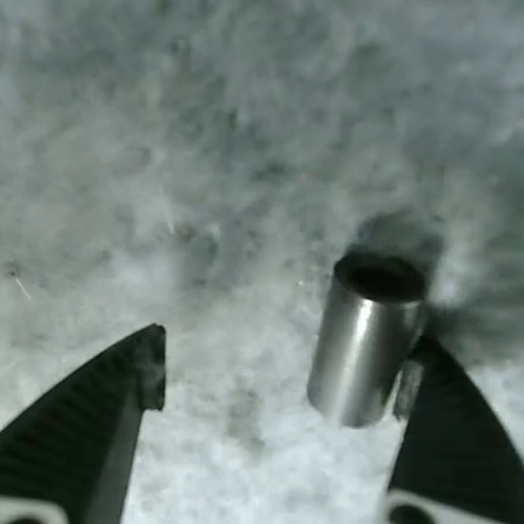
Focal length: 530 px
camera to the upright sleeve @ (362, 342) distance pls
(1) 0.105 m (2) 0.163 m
(1)
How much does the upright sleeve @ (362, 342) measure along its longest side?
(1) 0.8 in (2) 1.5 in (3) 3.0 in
(2)
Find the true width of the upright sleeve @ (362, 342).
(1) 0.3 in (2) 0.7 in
(2)
